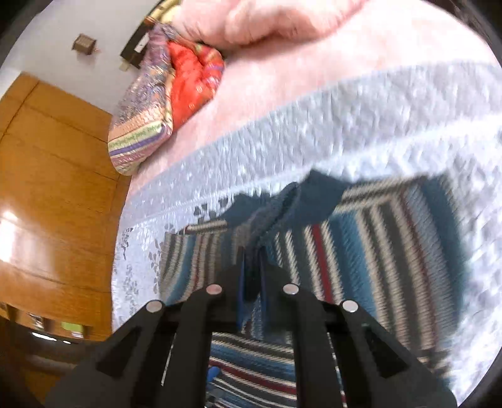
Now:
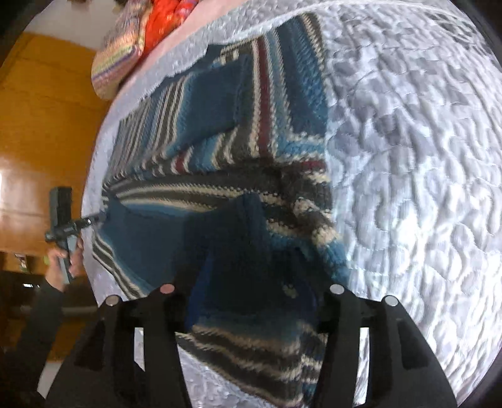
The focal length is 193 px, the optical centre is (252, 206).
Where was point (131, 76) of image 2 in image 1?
[157, 156]
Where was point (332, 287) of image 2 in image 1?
on the gripper
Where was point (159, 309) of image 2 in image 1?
on the gripper
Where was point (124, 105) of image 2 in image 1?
[159, 198]
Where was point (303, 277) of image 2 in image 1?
on the gripper
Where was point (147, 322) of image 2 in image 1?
on the gripper
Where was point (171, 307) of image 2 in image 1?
on the gripper
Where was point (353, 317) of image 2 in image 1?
on the gripper
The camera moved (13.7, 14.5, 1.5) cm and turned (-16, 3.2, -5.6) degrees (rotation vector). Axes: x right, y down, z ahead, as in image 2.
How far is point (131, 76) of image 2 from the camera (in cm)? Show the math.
In image 1: (157, 156)
Lens distortion: too large to triangulate
Depth by eye ≈ 56.2 cm
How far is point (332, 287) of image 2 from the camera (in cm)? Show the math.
In image 1: it moves with the camera, so can't triangulate
Depth by eye ≈ 7.7 cm
